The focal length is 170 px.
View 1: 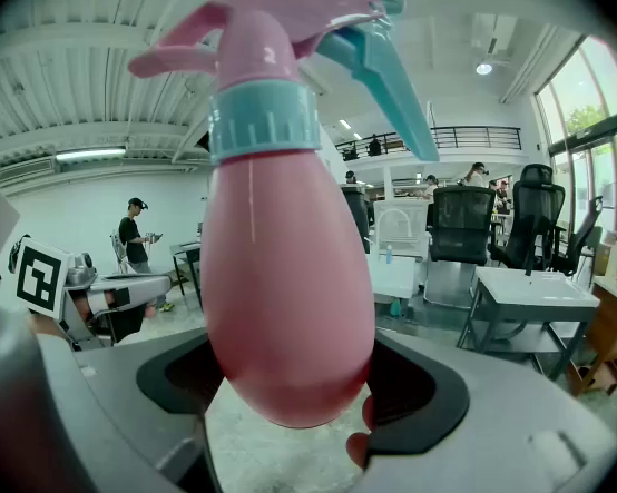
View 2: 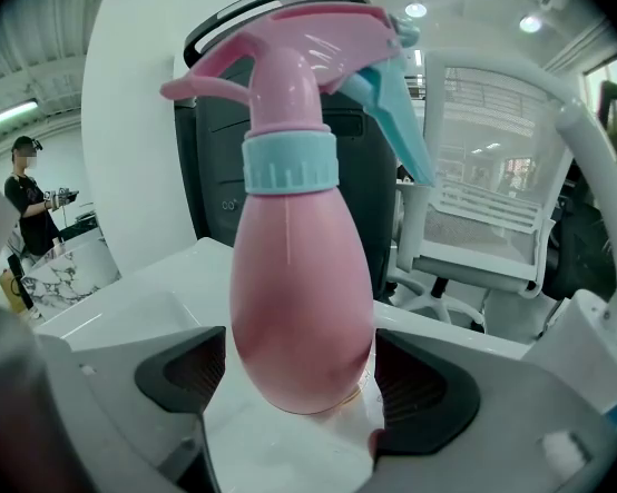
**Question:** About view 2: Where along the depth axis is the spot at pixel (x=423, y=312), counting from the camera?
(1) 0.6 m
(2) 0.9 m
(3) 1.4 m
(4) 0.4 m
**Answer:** (1) 0.6 m

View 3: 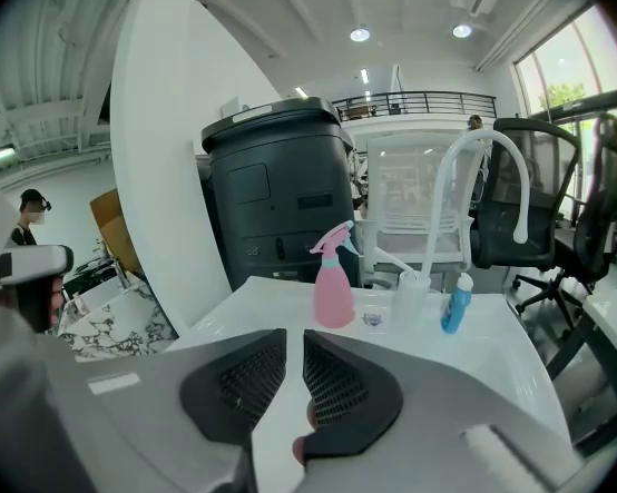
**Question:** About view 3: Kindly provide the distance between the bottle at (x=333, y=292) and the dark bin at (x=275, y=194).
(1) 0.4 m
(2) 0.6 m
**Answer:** (1) 0.4 m

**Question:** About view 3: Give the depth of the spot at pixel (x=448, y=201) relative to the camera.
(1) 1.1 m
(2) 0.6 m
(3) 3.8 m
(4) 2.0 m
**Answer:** (2) 0.6 m

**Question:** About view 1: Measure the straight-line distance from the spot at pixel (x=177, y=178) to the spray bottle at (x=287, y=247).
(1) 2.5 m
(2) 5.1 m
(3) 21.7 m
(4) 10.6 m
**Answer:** (2) 5.1 m

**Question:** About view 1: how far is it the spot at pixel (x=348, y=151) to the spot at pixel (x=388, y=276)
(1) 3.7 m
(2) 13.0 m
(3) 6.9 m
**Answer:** (3) 6.9 m

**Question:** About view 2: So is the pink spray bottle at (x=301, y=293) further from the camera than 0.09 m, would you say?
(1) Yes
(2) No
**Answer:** (2) No

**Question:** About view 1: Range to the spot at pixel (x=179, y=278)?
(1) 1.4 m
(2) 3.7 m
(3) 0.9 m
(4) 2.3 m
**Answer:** (4) 2.3 m

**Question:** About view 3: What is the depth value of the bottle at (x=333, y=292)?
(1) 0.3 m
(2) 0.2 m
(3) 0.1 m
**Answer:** (1) 0.3 m

